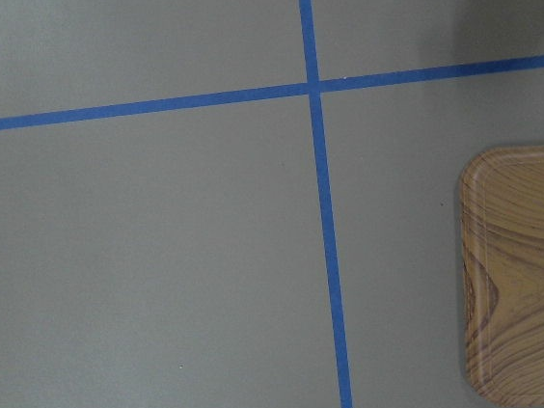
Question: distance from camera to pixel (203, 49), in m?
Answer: 0.39 m

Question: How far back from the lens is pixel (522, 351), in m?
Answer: 0.38 m

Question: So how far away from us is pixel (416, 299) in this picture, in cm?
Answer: 39 cm

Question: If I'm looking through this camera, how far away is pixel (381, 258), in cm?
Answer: 39 cm

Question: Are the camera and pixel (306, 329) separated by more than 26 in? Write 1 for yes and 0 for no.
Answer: 0

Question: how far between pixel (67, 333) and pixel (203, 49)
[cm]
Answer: 29 cm

